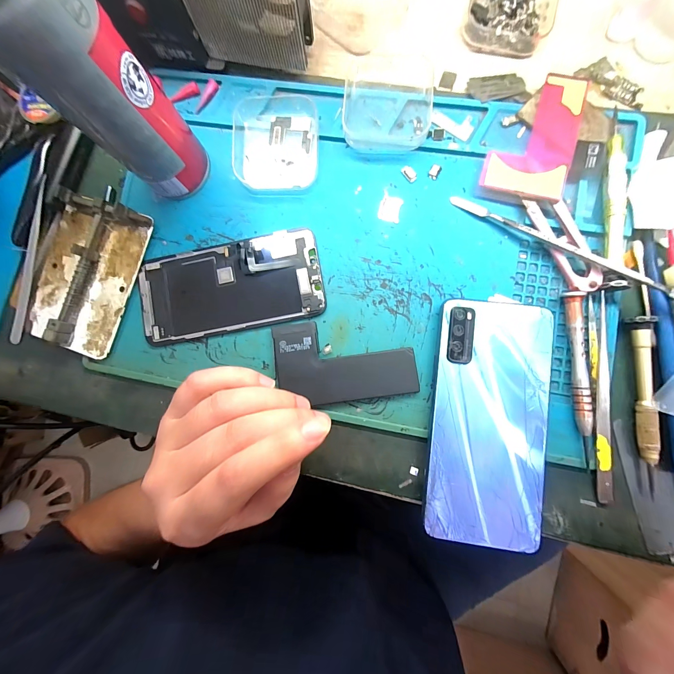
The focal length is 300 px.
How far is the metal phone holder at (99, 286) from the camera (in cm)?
22.8
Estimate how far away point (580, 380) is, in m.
0.193
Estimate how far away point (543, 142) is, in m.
0.206
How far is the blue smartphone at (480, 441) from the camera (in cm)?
20.0
